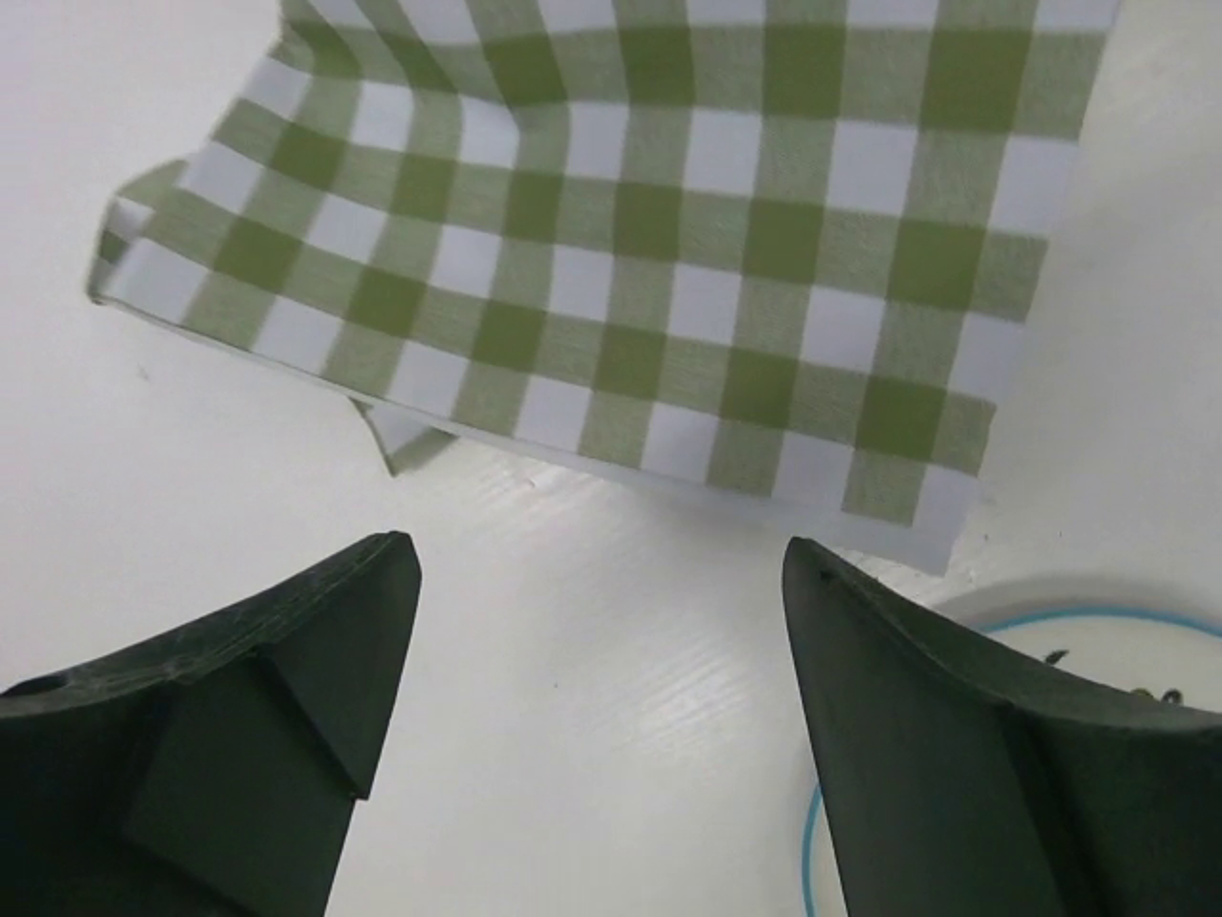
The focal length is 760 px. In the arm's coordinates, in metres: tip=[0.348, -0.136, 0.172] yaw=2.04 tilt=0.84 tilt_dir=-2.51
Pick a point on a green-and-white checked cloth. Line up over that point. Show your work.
Green-and-white checked cloth: at (711, 249)
Spot straight below the gripper: (676, 489)
Offset right in the image ≈ 0.012 m
Offset up in the image ≈ 0.088 m
Image right, in the arm's axes = (cos(yaw), sin(yaw)) = (cos(2.04), sin(2.04)) = (-0.452, 0.892)
Image up, in the arm's axes = (-sin(yaw), cos(yaw)) = (-0.892, -0.452)
Move = offset right × image right + offset up × image up = 0.012 × (-0.452, 0.892) + 0.088 × (-0.892, -0.452) = (-0.084, -0.029) m
Target = tip + move = (0.348, -0.136) + (-0.084, -0.029) = (0.264, -0.165) m
Length of the move = √((-0.084)² + (-0.029)²) = 0.089 m
Already lined up (within 0.02 m)? 0.089 ≥ 0.02, so no
